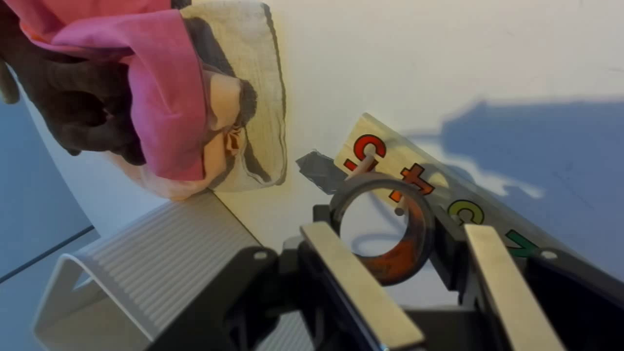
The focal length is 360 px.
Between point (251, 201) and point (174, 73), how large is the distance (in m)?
0.168

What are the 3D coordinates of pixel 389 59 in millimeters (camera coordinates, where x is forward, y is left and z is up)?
(265, -56, 88)

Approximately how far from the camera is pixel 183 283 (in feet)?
1.106

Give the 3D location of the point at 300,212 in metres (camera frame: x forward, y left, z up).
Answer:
(0.375, 0.014, -0.037)

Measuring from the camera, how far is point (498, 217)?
10.60 inches

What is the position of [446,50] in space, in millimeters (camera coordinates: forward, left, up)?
(245, -91, 87)

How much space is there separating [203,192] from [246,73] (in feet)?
0.525

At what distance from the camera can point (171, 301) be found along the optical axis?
0.322 m

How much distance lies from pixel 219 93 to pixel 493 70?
0.685ft

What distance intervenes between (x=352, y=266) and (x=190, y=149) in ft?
0.894

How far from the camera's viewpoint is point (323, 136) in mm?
320

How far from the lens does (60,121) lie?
0.357 meters

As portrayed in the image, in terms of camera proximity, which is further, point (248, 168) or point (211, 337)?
point (248, 168)

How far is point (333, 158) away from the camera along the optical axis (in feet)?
1.062

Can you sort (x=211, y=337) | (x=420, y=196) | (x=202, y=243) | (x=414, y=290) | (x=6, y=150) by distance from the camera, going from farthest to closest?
(x=6, y=150), (x=202, y=243), (x=414, y=290), (x=420, y=196), (x=211, y=337)

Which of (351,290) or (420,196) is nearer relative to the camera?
(351,290)

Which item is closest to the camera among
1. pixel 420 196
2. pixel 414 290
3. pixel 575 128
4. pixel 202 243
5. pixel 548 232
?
pixel 420 196

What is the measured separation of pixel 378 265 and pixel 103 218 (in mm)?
590

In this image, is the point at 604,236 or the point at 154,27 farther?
the point at 154,27

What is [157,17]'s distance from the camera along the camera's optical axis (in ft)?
0.929

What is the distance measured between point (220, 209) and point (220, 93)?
0.161m

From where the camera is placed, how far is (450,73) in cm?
25.0

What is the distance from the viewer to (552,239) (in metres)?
0.263
